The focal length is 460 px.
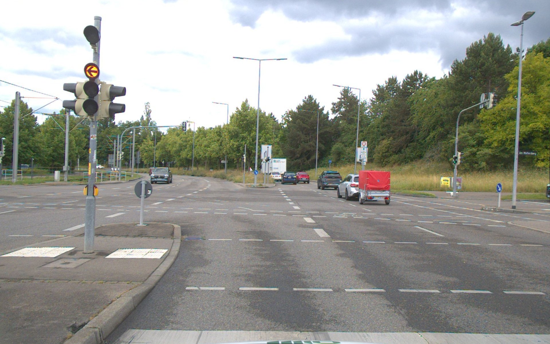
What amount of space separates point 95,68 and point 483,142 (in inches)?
1951

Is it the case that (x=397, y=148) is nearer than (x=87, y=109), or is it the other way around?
(x=87, y=109)

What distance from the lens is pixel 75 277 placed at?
20.9 feet

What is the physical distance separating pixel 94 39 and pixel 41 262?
3.49 m

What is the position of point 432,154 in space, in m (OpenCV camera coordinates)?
(21.22, -1.91, 64.18)

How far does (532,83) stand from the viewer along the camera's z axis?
48493 millimetres

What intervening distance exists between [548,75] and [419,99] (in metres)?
17.3

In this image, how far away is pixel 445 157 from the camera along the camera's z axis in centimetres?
5349

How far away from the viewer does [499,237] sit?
11.3 meters

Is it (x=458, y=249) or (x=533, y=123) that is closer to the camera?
(x=458, y=249)

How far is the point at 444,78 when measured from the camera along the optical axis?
67089 mm

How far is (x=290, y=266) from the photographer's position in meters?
7.47

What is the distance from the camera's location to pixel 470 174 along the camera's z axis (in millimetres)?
45088

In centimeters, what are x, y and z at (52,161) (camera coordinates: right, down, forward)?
(-3816, -129, 7781)

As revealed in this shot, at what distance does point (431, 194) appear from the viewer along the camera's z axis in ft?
112

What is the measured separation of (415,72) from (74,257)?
228 ft

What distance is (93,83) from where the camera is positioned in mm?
7636

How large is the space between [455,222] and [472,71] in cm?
4407

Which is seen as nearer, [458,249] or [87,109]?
[87,109]

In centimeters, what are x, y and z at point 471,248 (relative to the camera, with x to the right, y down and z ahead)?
(393, 155, 946)

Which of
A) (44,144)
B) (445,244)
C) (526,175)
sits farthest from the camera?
(44,144)

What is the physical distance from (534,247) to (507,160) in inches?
1753

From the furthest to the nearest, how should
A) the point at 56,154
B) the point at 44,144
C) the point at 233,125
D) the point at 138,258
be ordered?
the point at 56,154
the point at 44,144
the point at 233,125
the point at 138,258
